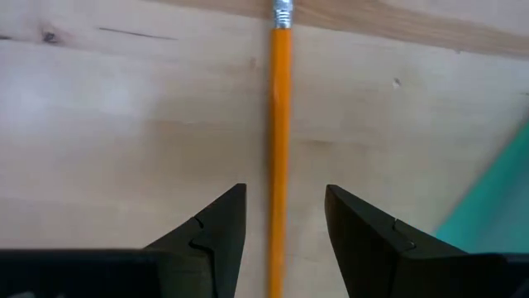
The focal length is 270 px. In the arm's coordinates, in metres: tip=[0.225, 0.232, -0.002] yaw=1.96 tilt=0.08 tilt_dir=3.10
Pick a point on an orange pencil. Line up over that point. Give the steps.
Orange pencil: at (279, 124)
Going straight down, the gripper lands at: (288, 188)
Offset right in the picture ≈ -0.004 m
Offset up in the picture ≈ 0.029 m
Picture right, in the arm's axes = (cos(yaw), sin(yaw)) = (cos(1.96), sin(1.96)) = (-0.379, 0.925)
Picture up, in the arm's axes = (-sin(yaw), cos(yaw)) = (-0.925, -0.379)
Move = offset right × picture right + offset up × picture up = -0.004 × (-0.379, 0.925) + 0.029 × (-0.925, -0.379) = (-0.025, -0.015) m
Target = tip + move = (0.225, 0.232) + (-0.025, -0.015) = (0.200, 0.217) m
Length of the move = √((-0.025)² + (-0.015)²) = 0.029 m
Lined up before moving (within 0.02 m)? 0.029 ≥ 0.02, so no
